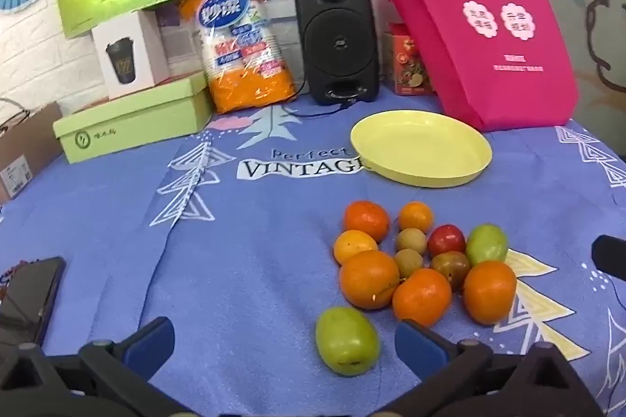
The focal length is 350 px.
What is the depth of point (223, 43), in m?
0.523
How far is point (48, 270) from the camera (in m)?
0.315
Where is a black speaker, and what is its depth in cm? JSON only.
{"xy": [333, 3], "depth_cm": 45.2}
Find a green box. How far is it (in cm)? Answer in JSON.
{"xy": [174, 109], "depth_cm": 51.5}
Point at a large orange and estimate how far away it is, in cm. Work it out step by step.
Location: (369, 276)
Edge pixels: (340, 284), (399, 275)
Apparent size = sqrt((399 - 340)**2 + (284 - 275)**2) = 60 px
Actual size ~ 4.2 cm
Distance = focal length * actual size / apparent size = 350 * 4.2 / 60 = 24.5 cm
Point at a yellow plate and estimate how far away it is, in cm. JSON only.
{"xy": [420, 149], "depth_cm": 41.3}
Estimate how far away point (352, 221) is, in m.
0.288
